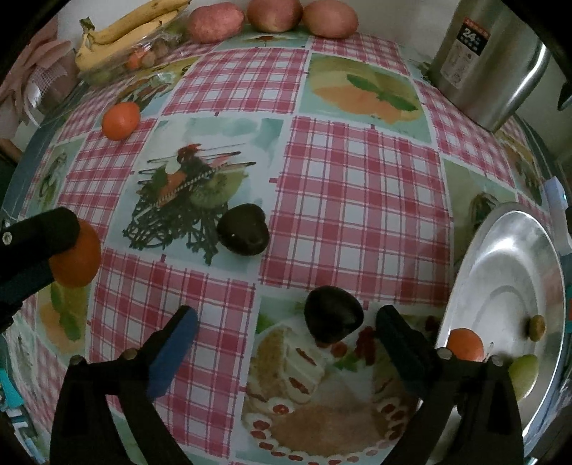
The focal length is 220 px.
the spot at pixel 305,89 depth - 5.9 inches
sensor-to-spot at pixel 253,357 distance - 4.2 inches
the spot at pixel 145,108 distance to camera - 6.1 inches
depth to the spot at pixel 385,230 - 4.7 inches
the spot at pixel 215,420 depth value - 3.7 inches
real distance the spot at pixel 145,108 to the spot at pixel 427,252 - 10.7 inches
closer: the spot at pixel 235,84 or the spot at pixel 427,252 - the spot at pixel 427,252
